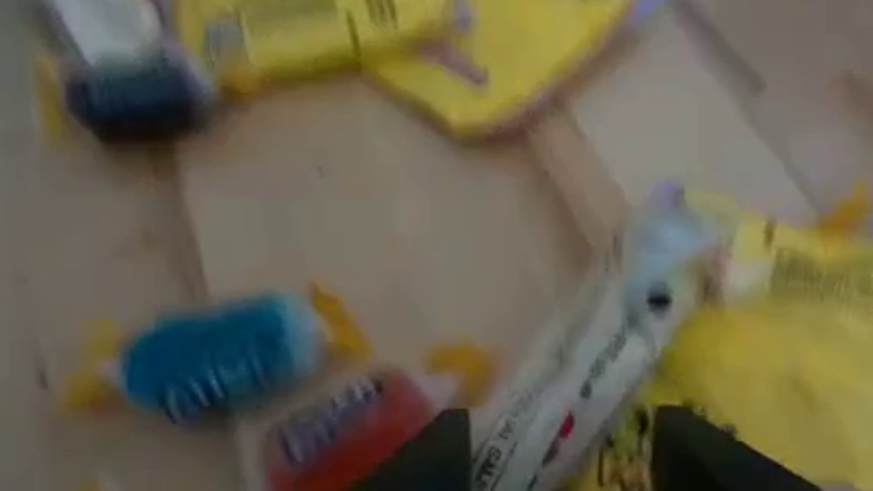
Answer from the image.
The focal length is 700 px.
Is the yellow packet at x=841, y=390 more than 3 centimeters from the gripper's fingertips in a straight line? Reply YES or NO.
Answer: YES
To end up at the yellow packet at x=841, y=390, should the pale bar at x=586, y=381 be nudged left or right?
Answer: right
